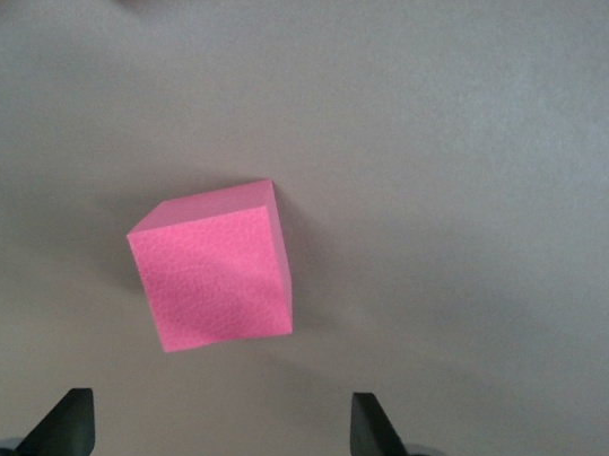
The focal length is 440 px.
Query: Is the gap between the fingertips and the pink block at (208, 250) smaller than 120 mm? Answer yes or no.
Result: Yes
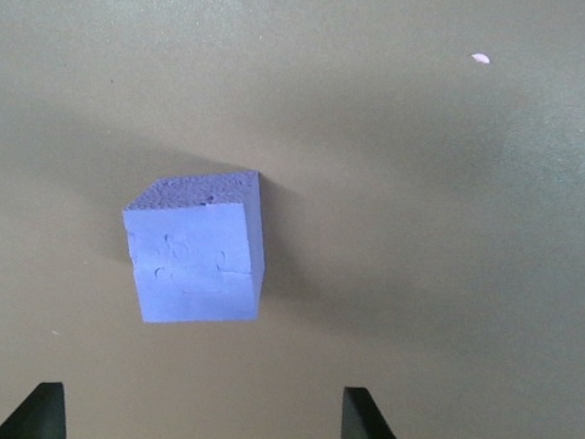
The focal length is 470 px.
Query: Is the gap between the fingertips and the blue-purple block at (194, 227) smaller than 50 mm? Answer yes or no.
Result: No
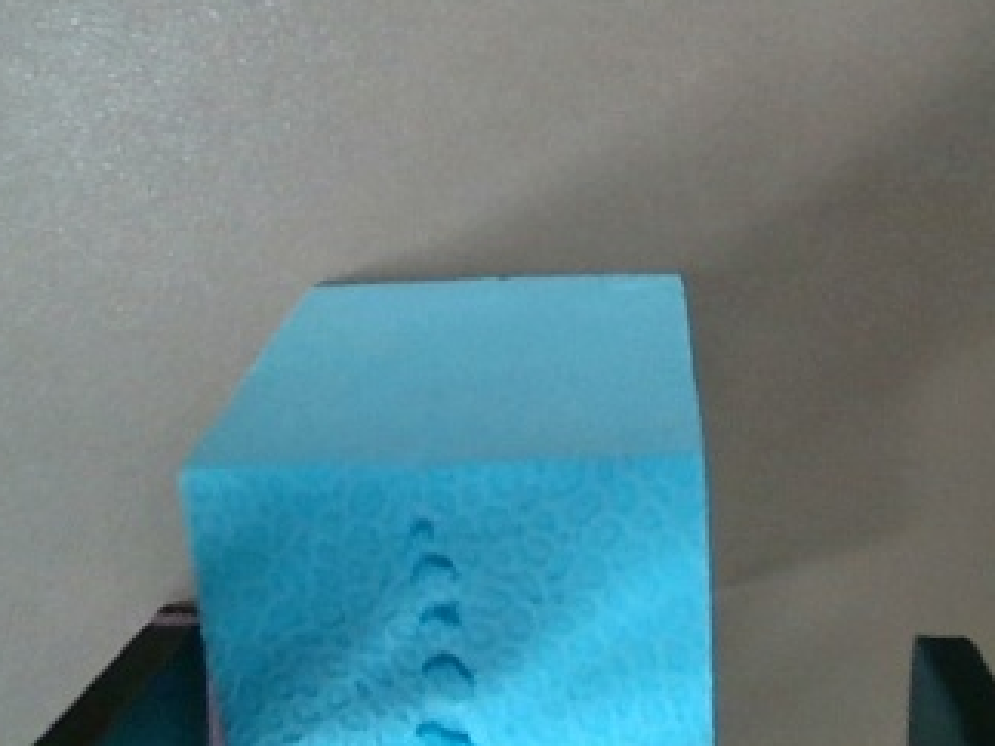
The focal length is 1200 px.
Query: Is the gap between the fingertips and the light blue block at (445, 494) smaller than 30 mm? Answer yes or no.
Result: No
